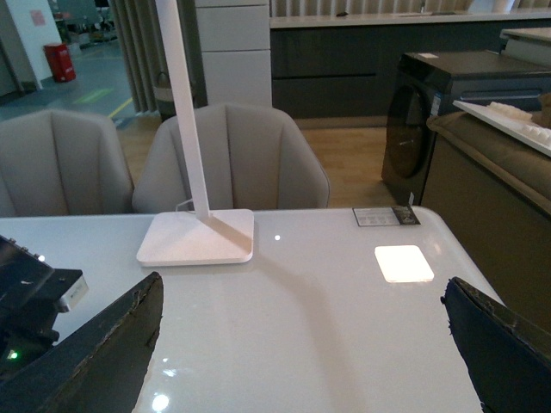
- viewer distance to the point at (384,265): 655 millimetres
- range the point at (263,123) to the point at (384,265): 493 millimetres
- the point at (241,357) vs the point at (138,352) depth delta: 409 millimetres
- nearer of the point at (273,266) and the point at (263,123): the point at (273,266)
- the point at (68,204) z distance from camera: 1018 millimetres
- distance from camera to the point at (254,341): 517 millimetres
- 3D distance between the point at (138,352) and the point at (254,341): 463 millimetres
